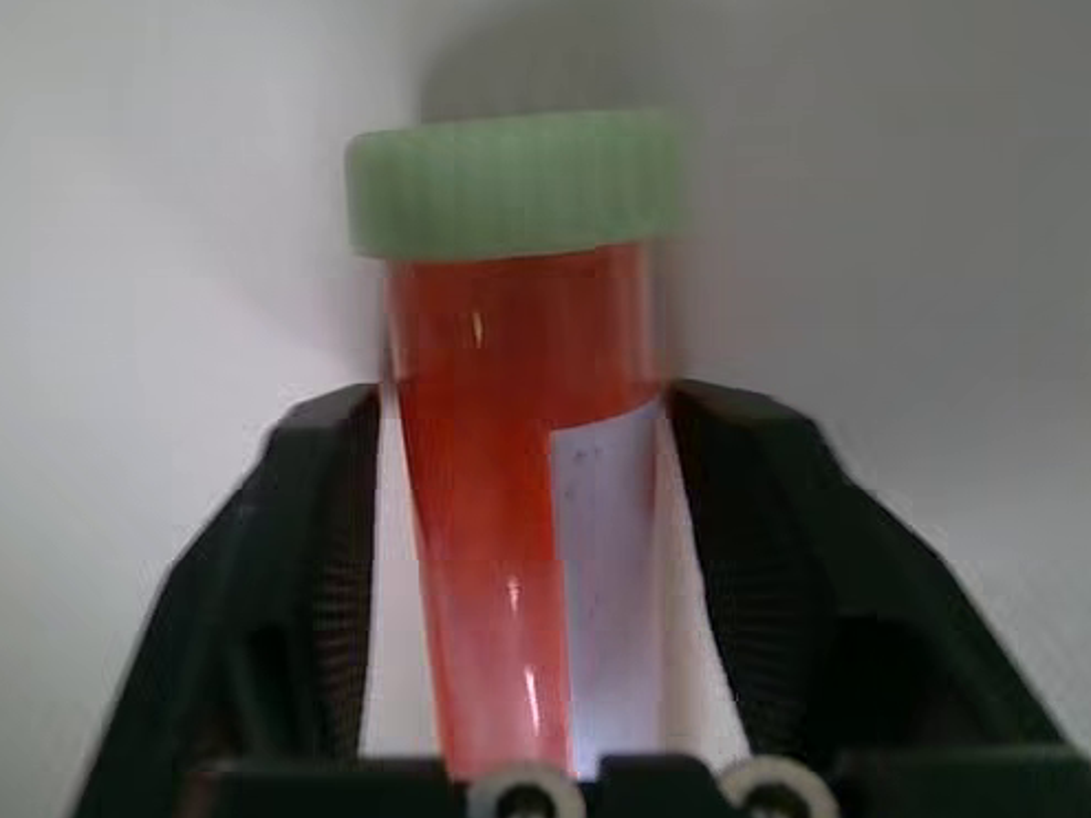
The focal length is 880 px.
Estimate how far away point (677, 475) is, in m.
0.111
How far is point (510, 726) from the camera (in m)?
0.106
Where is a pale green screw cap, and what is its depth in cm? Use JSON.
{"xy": [554, 184], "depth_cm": 8.6}
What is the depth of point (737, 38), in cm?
9.1
